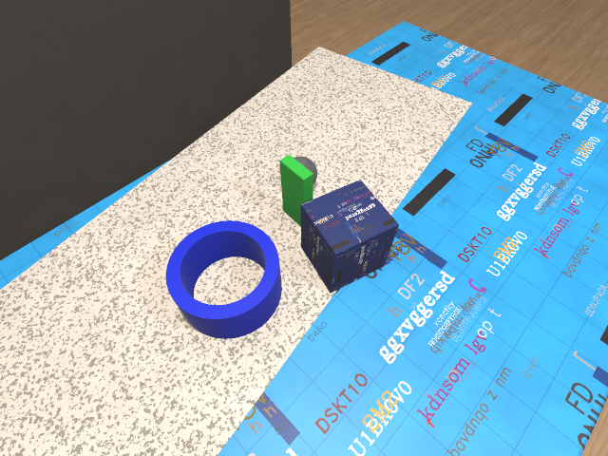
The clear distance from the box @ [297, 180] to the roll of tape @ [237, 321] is 53 millimeters.
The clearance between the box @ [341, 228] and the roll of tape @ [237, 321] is 34 millimeters.
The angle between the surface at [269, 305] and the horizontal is 90°.
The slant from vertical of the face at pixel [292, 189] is 0°.
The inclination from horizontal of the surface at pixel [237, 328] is 90°.
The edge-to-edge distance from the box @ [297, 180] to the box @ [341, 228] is 20 millimeters.
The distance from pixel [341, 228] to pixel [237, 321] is 119 millimeters.
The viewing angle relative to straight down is 36°.
